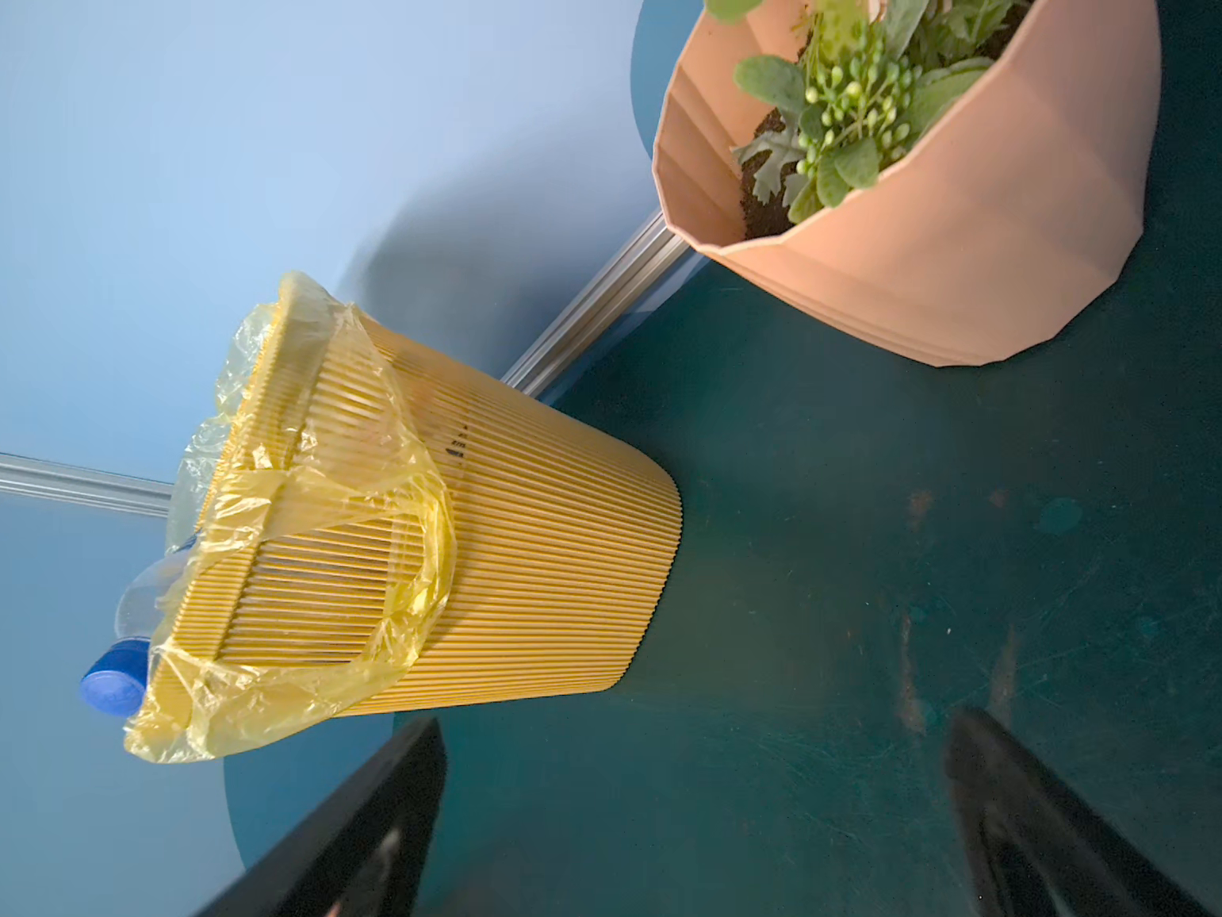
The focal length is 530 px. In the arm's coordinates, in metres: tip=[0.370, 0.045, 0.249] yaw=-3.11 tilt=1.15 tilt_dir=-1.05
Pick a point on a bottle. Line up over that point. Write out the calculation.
Bottle: at (113, 682)
Spot straight below the gripper: (1047, 725)
Error right in the image ≈ -0.304 m
Error up in the image ≈ 0.021 m
Image right, in the arm's axes = (cos(yaw), sin(yaw)) = (cos(-3.11), sin(-3.11)) = (-1.000, -0.032)
Image up, in the arm's axes = (-sin(yaw), cos(yaw)) = (0.032, -1.000)
Move = error right × image right + error up × image up = -0.304 × (-1.000, -0.032) + 0.021 × (0.032, -1.000) = (0.305, -0.011) m
Target = tip + move = (0.370, 0.045) + (0.305, -0.011) = (0.675, 0.034) m
Length of the move = √(0.305² + (-0.011)²) = 0.305 m
Already lined up (within 0.02 m)? 0.305 ≥ 0.02, so no
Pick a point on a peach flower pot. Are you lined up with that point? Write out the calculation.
Peach flower pot: at (954, 262)
Spot straight below the gripper: (1047, 725)
Error right in the image ≈ 0.042 m (as if seen from straight overhead; perspective puts the point's pixel left of the landing spot)
Error up in the image ≈ 0.151 m
Image right, in the arm's axes = (cos(yaw), sin(yaw)) = (cos(-3.11), sin(-3.11)) = (-1.000, -0.032)
Image up, in the arm's axes = (-sin(yaw), cos(yaw)) = (0.032, -1.000)
Move = error right × image right + error up × image up = 0.042 × (-1.000, -0.032) + 0.151 × (0.032, -1.000) = (-0.037, -0.152) m
Target = tip + move = (0.370, 0.045) + (-0.037, -0.152) = (0.333, -0.107) m
Length of the move = √((-0.037)² + (-0.152)²) = 0.156 m
Lined up (within 0.02 m)? 0.156 ≥ 0.02, so no
